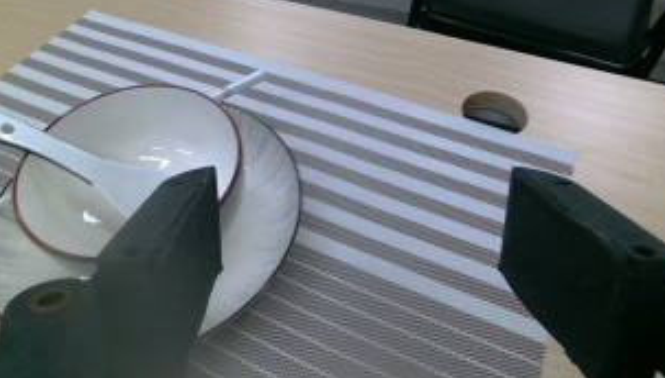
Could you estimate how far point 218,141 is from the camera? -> 10.4 in
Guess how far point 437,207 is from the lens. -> 12.3 in
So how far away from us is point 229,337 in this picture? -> 10.2 in
